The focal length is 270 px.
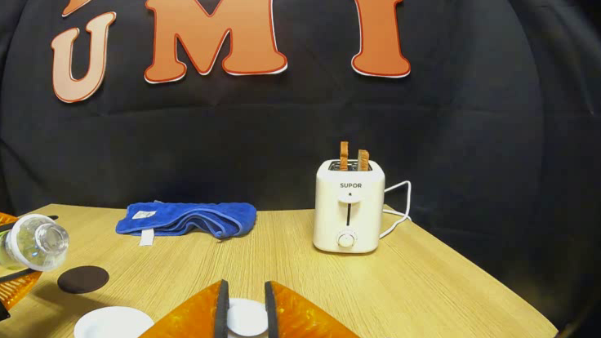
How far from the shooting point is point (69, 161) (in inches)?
21.09

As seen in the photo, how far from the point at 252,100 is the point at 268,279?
1.382ft

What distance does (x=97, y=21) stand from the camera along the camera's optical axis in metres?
0.446

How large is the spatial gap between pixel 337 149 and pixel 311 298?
1.262ft

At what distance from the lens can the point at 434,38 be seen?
48.4 centimetres

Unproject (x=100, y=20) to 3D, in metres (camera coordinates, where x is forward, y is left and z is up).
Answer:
(0.446, 0.525, 0.487)

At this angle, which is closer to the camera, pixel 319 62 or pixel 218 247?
pixel 218 247

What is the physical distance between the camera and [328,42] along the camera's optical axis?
0.514 m

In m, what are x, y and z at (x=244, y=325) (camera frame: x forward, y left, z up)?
(0.103, 0.022, -0.087)

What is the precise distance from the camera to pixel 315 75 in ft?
1.776

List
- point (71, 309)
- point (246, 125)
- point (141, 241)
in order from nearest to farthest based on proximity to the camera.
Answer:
1. point (71, 309)
2. point (141, 241)
3. point (246, 125)

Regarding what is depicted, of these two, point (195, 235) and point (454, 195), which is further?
point (454, 195)

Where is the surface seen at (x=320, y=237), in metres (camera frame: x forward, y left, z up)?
(0.435, -0.038, -0.134)

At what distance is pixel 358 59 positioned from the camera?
519 mm

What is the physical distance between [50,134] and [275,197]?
0.723 metres

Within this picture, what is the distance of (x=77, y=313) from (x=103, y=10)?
833 mm

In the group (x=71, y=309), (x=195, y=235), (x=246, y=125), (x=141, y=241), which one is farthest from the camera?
(x=246, y=125)

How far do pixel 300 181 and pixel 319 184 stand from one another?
0.195m

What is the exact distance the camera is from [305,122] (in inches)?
22.67

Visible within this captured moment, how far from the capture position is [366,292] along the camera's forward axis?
30.5cm

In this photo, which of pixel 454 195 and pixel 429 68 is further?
pixel 454 195

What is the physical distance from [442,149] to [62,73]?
1.068 metres

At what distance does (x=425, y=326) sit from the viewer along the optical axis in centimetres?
21.7
